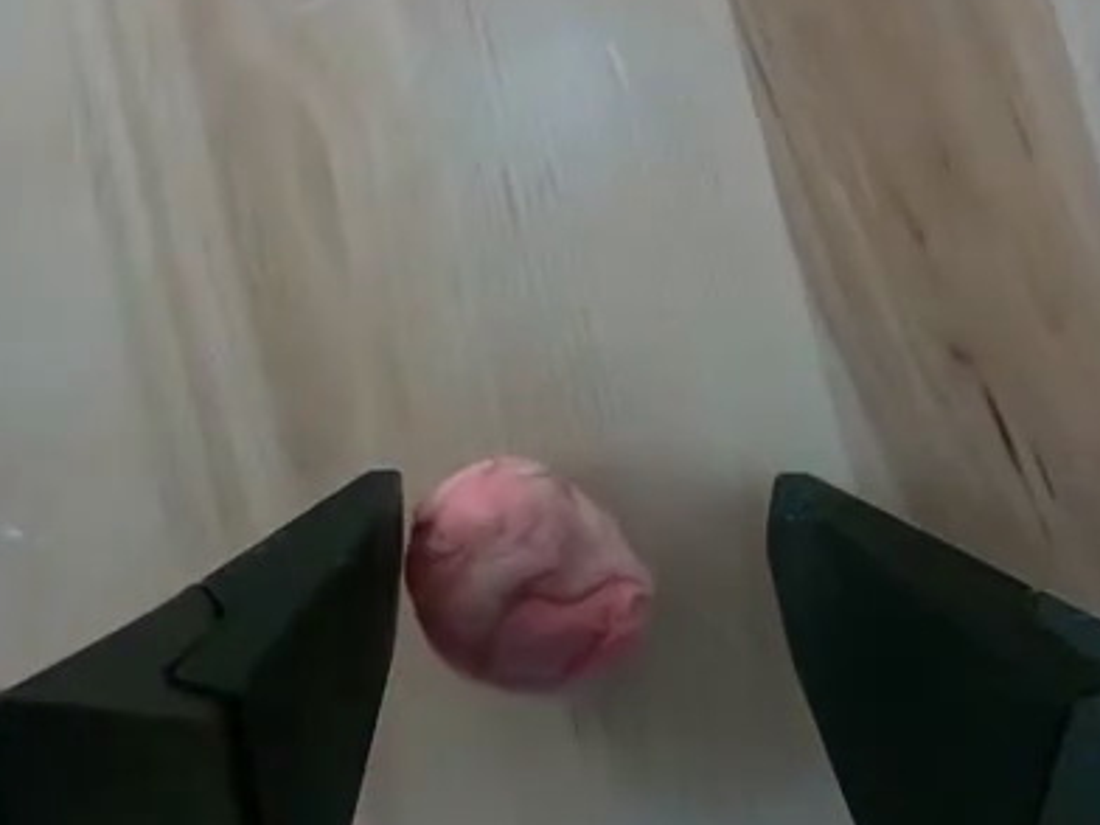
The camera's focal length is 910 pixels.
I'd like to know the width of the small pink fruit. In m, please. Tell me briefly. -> Probably around 0.024 m.
